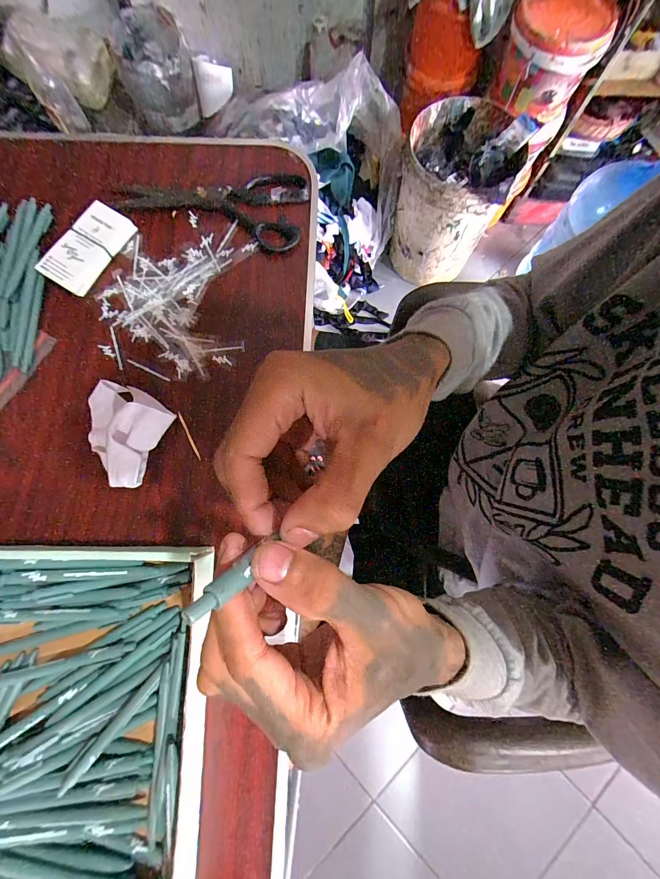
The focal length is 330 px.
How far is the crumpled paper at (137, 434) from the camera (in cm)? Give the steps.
Opposite edges: (154, 399), (109, 486)
True span ≈ 10.1 cm
Span in pixels = √((154 − 109)² + (486 − 399)²) = 98 px
Distance = focal length × true span ÷ span in pixels = 330 × 10.1 ÷ 98 = 34.0 cm
